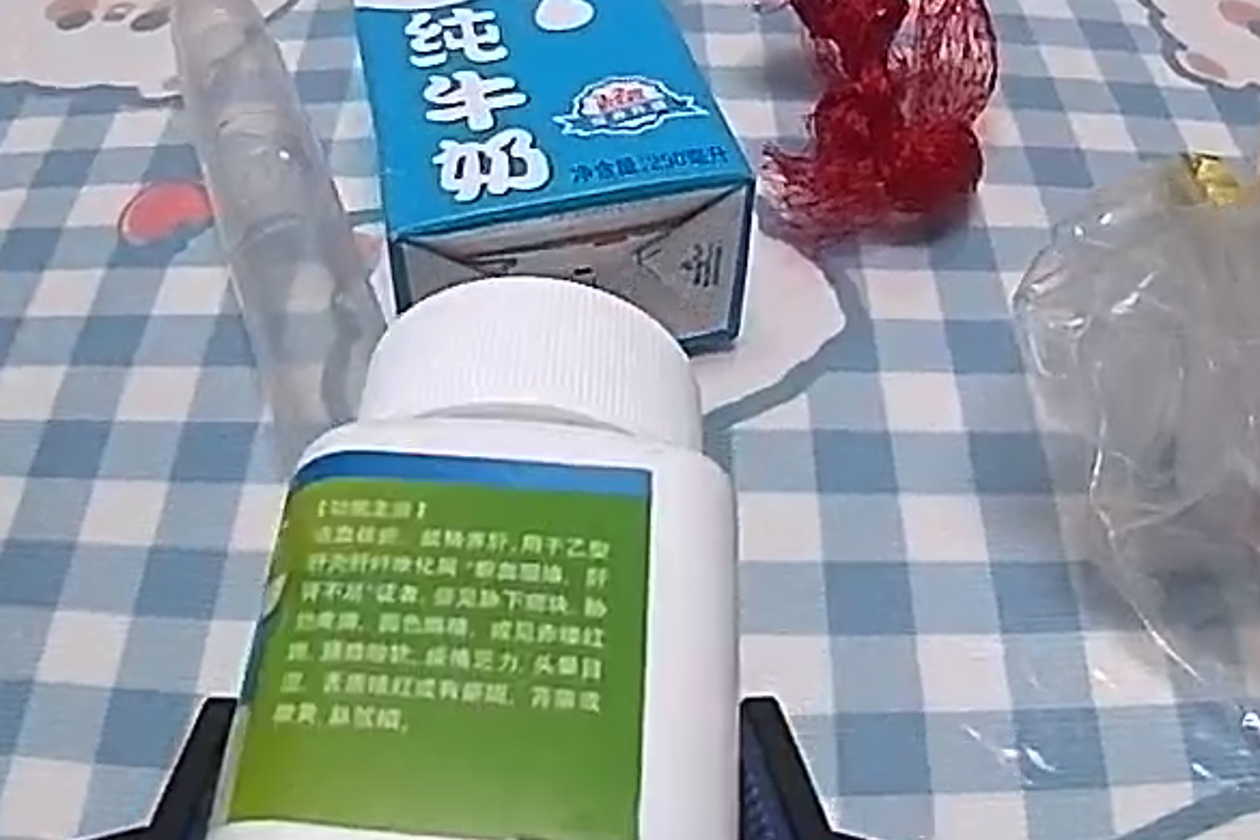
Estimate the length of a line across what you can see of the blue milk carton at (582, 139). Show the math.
Physical size: about 6.3 cm
Edges: (380, 169), (725, 119)
Apparent size = sqrt((725 - 380)^2 + (169 - 119)^2) = 349 px
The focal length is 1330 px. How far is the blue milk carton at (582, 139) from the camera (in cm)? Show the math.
Depth = focal length * physical size / apparent size = 1330 * 6.3 / 349 = 24.0 cm
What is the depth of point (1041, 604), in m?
0.21
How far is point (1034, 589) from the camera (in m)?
0.21
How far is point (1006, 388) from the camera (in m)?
0.25
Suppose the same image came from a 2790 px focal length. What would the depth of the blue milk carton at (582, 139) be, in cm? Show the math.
Depth = focal length * physical size / apparent size = 2790 * 6.3 / 349 = 50.4 cm
